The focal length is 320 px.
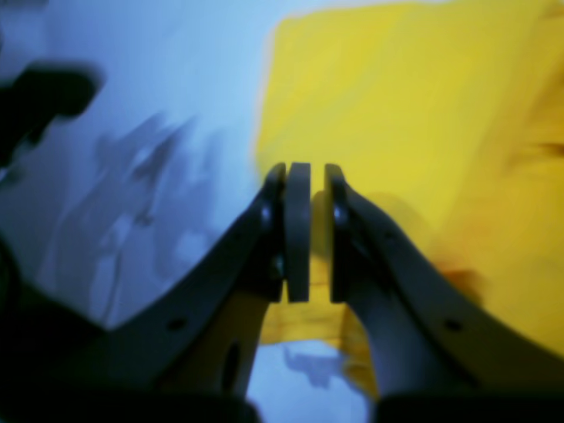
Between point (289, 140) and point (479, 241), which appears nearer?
point (479, 241)

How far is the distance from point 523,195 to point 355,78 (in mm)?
140

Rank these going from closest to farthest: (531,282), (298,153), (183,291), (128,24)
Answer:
1. (183,291)
2. (531,282)
3. (298,153)
4. (128,24)

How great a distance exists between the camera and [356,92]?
0.237 metres

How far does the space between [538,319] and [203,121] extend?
314 millimetres

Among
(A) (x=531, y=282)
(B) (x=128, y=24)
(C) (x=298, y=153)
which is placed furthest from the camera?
(B) (x=128, y=24)

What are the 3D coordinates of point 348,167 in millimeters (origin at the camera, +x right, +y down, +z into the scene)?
(50, -33, 236)

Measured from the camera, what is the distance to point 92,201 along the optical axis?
0.443 meters

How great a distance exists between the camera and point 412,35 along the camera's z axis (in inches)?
8.44

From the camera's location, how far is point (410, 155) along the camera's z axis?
8.26 inches

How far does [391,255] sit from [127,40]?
0.464m

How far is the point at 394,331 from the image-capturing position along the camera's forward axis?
0.219 feet

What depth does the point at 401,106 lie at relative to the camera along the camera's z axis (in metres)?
0.216

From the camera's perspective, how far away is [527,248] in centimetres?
16.9

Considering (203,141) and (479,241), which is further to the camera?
(203,141)

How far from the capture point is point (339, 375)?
0.771 feet

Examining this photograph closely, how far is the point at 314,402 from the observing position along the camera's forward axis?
9.64 inches

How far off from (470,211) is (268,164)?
0.160m

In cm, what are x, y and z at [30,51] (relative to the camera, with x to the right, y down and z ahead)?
(-41.8, -26.7, 57.8)

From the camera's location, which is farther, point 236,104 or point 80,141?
point 80,141

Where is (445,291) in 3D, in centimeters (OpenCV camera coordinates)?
(3.3, 1.6, 6.2)

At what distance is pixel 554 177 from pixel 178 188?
31.7cm

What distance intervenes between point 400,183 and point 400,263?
15.6 cm
